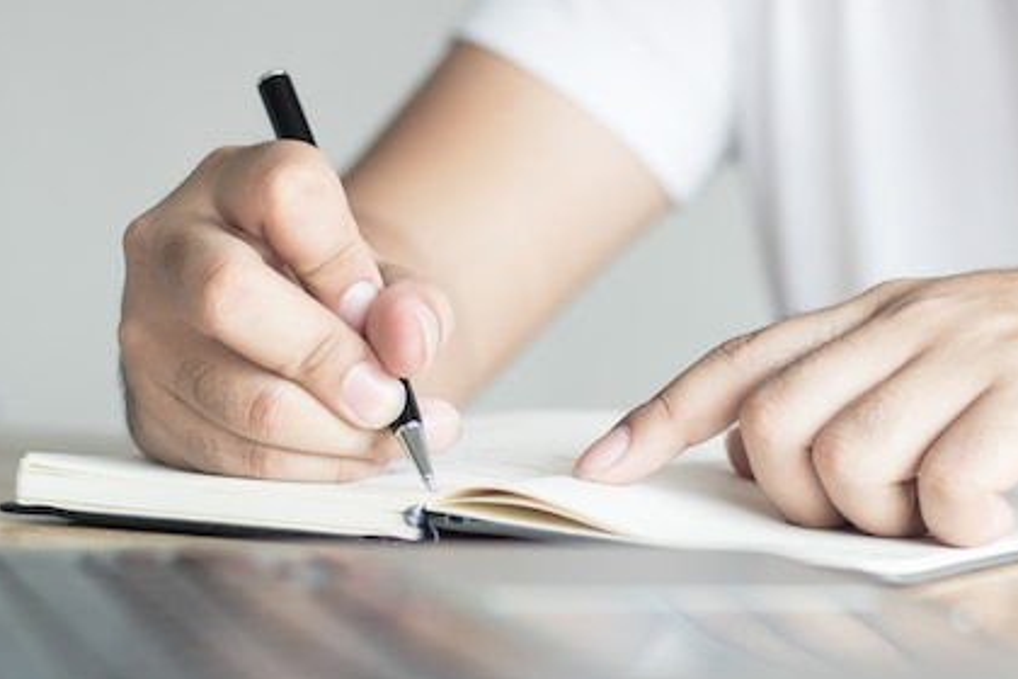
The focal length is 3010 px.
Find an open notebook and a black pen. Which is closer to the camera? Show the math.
Open notebook: pixel (539, 500), depth ≈ 65.6 cm
Black pen: pixel (299, 129), depth ≈ 81.4 cm
Compare the depths: 65.6 < 81.4
Closer: open notebook
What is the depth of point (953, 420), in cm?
65.9
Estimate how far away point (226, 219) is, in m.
0.79
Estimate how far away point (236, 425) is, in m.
0.75
